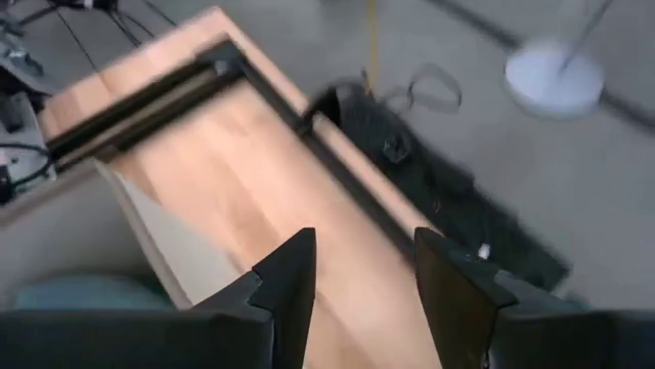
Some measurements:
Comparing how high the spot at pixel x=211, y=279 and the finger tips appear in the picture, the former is lower.
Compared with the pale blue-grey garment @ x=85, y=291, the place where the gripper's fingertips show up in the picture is higher.
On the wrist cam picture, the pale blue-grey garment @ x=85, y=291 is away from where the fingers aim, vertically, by 0.11 m down.
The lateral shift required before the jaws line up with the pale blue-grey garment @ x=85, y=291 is 0.20 m to the left.
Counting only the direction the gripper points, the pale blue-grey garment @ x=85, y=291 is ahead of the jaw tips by 0.11 m.
